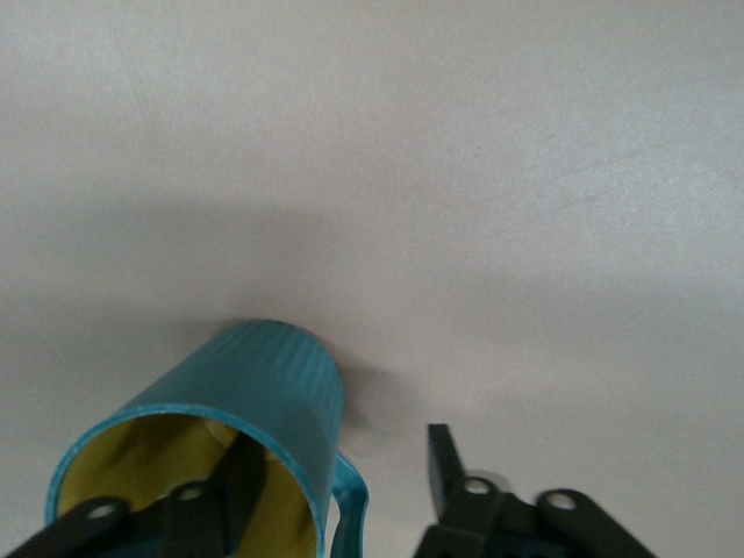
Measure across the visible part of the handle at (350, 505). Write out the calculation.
Physical span ≈ 1.2 cm
Edges: (338, 505), (366, 506)
Apparent span = √((366 − 338)² + (506 − 505)²) = 28 px
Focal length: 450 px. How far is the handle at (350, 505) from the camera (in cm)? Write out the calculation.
Distance from the camera = focal length × physical span / apparent span = 450 × 1.2 / 28 = 19.3 cm
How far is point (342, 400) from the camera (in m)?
0.213
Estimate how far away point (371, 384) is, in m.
0.222
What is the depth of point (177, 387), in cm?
14.1
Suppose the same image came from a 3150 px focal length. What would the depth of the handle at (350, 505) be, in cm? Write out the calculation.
Distance from the camera = focal length × physical span / apparent span = 3150 × 1.2 / 28 = 135.0 cm
